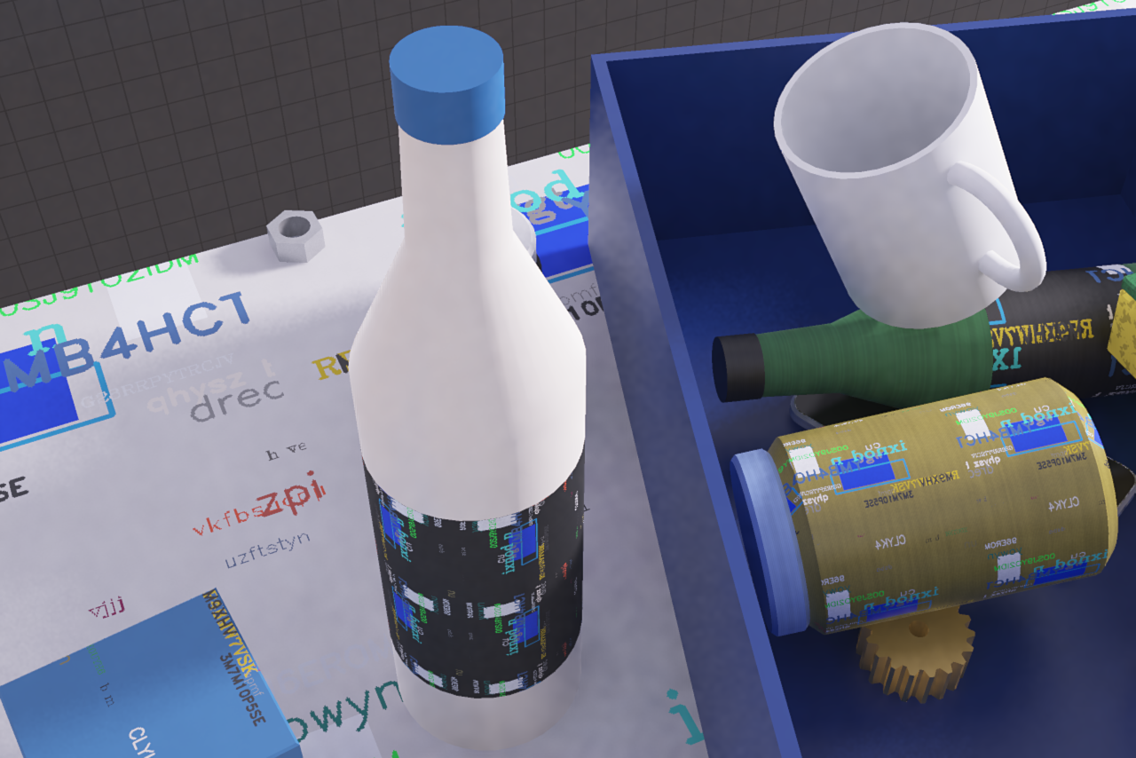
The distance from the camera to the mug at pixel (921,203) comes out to 0.583 m.
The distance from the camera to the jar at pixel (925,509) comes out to 0.548 m.
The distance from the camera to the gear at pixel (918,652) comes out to 0.590 m.
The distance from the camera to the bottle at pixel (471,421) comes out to 0.446 m.
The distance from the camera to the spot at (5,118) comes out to 0.886 m.
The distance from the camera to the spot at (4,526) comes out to 0.661 m.
